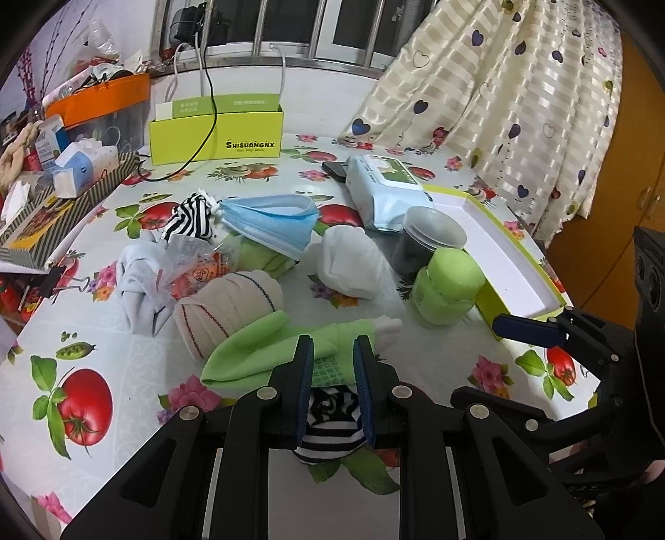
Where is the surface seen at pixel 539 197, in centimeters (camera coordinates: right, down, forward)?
(76.2, -29.8, 66.6)

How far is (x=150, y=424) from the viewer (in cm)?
12.0

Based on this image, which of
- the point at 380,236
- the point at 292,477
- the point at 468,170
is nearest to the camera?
the point at 292,477

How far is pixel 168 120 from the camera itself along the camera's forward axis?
33.3cm

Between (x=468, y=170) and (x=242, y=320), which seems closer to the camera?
(x=242, y=320)

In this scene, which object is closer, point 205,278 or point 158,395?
point 158,395

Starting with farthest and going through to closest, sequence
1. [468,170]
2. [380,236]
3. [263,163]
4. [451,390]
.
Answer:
1. [468,170]
2. [263,163]
3. [380,236]
4. [451,390]

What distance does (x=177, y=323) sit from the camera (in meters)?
0.141

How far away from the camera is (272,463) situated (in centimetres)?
12.5

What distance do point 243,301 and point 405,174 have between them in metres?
0.269

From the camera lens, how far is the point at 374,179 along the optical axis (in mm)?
294

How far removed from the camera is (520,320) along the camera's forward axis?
0.145 metres

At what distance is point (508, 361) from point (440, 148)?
2.008 feet

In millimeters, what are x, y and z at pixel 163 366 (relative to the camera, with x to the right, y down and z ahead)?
(-125, 65, 153)

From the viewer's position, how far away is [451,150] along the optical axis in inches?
24.71

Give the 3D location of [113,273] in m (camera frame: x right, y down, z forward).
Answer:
(-0.230, -0.005, 0.198)

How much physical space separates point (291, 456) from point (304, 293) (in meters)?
0.137

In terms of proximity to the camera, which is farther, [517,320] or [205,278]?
[205,278]

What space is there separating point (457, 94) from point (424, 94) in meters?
0.102

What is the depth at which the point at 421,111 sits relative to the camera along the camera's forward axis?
20.58 inches

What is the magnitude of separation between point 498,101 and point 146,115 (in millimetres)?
989

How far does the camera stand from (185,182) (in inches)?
13.57

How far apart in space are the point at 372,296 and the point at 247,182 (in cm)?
27.1
